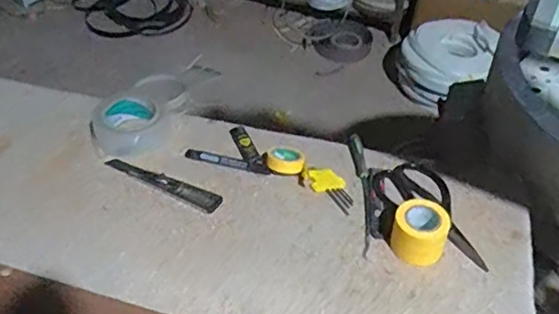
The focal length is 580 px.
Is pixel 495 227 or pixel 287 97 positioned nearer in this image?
pixel 495 227

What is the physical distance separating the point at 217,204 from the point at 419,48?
177.2cm

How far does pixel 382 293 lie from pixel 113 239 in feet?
1.139

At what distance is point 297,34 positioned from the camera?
8.918 feet

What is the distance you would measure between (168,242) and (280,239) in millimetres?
145

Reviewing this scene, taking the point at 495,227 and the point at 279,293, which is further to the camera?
the point at 495,227

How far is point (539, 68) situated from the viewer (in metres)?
1.031

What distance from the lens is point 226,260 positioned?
72.9 cm

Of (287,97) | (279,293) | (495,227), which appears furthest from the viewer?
(287,97)

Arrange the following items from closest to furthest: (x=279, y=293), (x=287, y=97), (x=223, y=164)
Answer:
(x=279, y=293) → (x=223, y=164) → (x=287, y=97)

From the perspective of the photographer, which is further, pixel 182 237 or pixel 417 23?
pixel 417 23

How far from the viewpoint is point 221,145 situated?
0.870 meters

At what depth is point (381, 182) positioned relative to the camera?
2.669 ft

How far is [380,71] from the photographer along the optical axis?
2.459m

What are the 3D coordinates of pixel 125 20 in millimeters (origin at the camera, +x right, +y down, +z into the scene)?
(-749, -665, 2797)

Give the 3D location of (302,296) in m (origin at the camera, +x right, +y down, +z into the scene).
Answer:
(0.027, 0.167, 0.688)

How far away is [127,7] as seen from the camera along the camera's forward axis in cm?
279.5

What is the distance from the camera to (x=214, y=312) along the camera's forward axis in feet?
2.223

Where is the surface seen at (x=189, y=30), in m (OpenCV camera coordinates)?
(-0.435, -0.610, 2.783)

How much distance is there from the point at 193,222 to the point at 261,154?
17.0 centimetres

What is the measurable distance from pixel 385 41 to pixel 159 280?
83.36 inches

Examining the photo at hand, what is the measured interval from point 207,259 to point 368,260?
20.3 centimetres

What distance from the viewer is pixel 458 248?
750 mm
